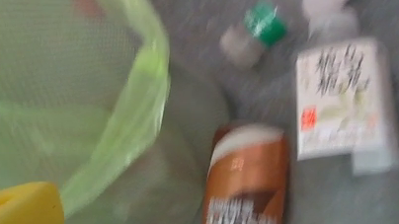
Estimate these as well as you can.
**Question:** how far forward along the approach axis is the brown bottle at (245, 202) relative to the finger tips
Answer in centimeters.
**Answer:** The brown bottle at (245, 202): 12.5 cm.

